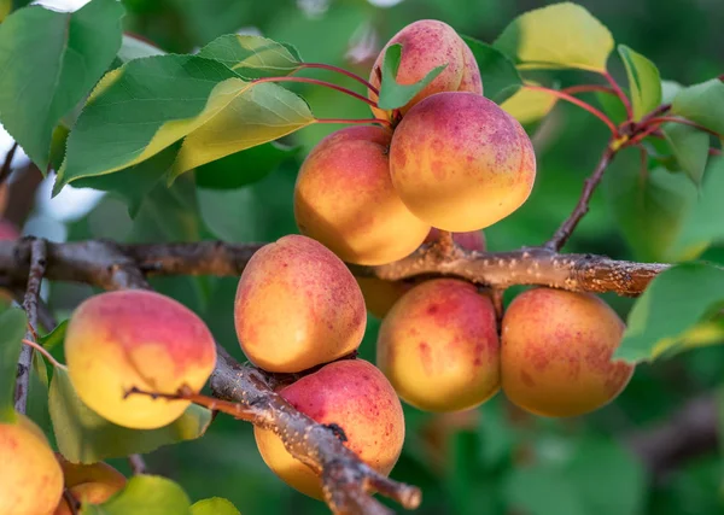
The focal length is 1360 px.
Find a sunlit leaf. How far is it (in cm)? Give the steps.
Position in the image: (641, 81)
Edges: (626, 46), (649, 110)
Span in the image = √((649 - 626)² + (110 - 46)²) = 68 px
True span ≈ 2.7 cm
Depth = focal length × true span / span in the image = 1360 × 2.7 / 68 = 54.0 cm
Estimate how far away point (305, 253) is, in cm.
44.3
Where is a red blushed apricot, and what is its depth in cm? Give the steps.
Position in the image: (343, 409)
Edges: (264, 461), (393, 391)
Span in the image = √((393 - 264)² + (461 - 391)²) = 147 px
True span ≈ 4.6 cm
Depth = focal length × true span / span in the image = 1360 × 4.6 / 147 = 42.6 cm
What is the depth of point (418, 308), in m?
0.498
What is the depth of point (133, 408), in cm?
37.9
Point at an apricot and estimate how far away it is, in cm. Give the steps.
Position in the image: (136, 356)
Edges: (65, 345), (212, 366)
Span in the image = √((212 - 65)² + (366 - 345)²) = 148 px
True span ≈ 4.2 cm
Depth = focal length × true span / span in the image = 1360 × 4.2 / 148 = 38.6 cm
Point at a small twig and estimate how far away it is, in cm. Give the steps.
Position in the image: (31, 321)
Edges: (19, 411), (40, 240)
Span in the image = √((40 - 19)² + (411 - 240)²) = 172 px
True span ≈ 6.0 cm
Depth = focal length × true span / span in the image = 1360 × 6.0 / 172 = 47.4 cm
